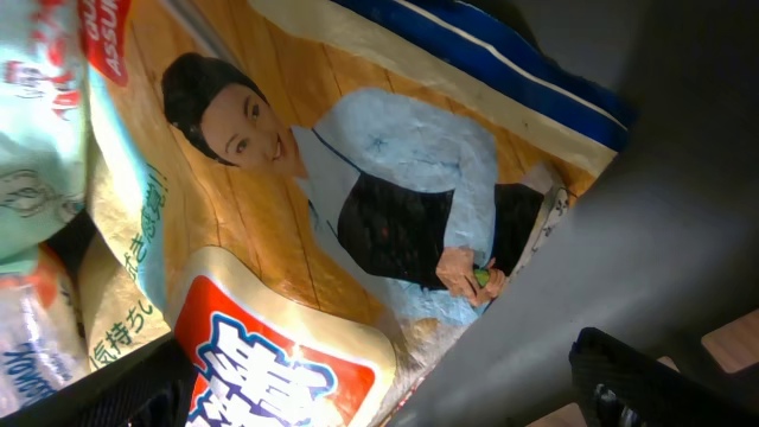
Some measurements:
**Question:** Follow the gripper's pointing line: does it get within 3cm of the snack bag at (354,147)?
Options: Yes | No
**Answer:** No

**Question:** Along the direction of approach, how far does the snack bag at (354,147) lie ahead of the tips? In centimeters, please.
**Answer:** 0.9cm

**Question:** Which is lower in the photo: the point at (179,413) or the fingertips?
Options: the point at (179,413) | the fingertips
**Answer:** the point at (179,413)

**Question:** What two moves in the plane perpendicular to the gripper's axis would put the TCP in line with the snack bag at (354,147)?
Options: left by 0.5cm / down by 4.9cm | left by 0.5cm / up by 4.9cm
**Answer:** left by 0.5cm / up by 4.9cm

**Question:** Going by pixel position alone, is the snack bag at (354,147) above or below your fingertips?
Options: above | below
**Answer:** above

